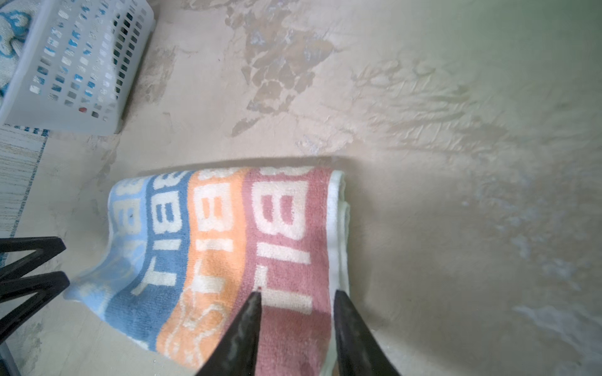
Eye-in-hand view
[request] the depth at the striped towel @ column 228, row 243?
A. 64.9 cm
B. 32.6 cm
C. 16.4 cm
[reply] C.
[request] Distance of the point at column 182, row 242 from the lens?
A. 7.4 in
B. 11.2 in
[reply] A.
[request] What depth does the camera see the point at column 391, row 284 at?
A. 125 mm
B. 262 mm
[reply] A.
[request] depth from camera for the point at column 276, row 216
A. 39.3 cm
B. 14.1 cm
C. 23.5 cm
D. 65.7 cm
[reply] B.
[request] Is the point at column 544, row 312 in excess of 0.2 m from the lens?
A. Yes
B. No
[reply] B.
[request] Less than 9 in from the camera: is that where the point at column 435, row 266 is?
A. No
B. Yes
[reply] B.
